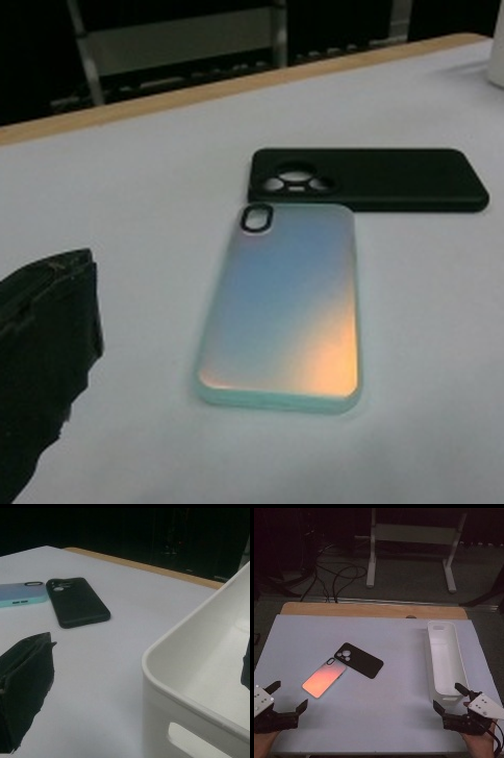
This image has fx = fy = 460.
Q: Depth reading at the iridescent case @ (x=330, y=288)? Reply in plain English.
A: Approximately 9.4 inches.
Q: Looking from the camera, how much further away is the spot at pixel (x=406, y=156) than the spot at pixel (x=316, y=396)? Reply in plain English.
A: The spot at pixel (x=406, y=156) is 5.9 inches farther back.
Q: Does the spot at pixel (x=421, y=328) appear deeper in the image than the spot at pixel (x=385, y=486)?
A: yes
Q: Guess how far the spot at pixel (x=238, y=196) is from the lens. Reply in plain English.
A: It's about 12.9 inches away.
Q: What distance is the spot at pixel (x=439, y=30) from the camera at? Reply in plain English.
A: Close to 55.4 inches.
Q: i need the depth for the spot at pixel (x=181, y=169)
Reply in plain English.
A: About 14.2 inches from the camera.
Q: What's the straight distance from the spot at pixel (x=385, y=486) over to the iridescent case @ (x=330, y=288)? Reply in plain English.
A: Around 3.9 inches.
